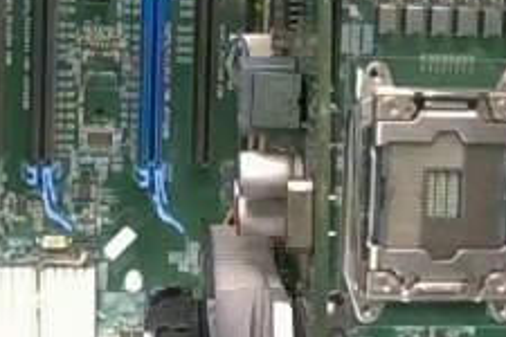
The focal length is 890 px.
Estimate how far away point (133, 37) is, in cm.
33.9
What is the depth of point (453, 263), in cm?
34.9
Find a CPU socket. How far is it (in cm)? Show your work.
Position in the image: (439, 167)
Edges: (440, 88), (440, 299)
Apparent size = 299 − 88 = 211 px
True size ≈ 8.4 cm
Depth = focal length × true size ÷ apparent size = 890 × 8.4 ÷ 211 = 35.4 cm
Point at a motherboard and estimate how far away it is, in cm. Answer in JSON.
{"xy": [91, 55], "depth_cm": 33.8}
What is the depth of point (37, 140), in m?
0.334
